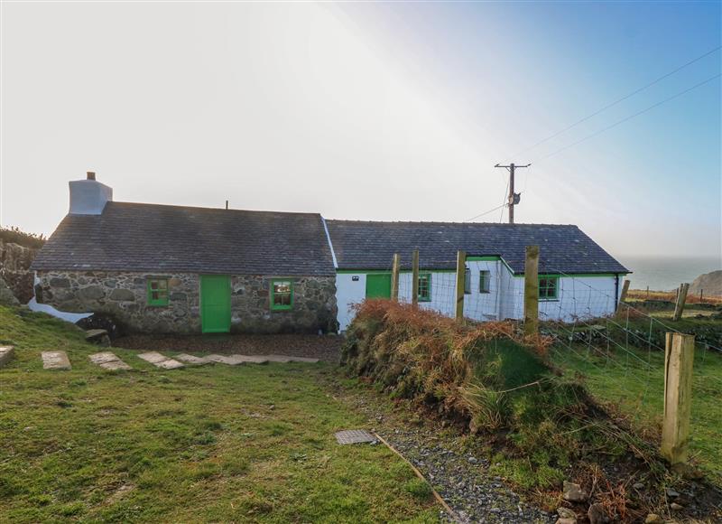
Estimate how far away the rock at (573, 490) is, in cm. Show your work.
Edges: (562, 494), (587, 494)
Real size ≈ 24.1 cm
Apparent size = 587 - 562 = 25 px
Focal length ≈ 390 px
Depth = focal length · real size / apparent size = 390 · 24.1 / 25 = 376.0 cm
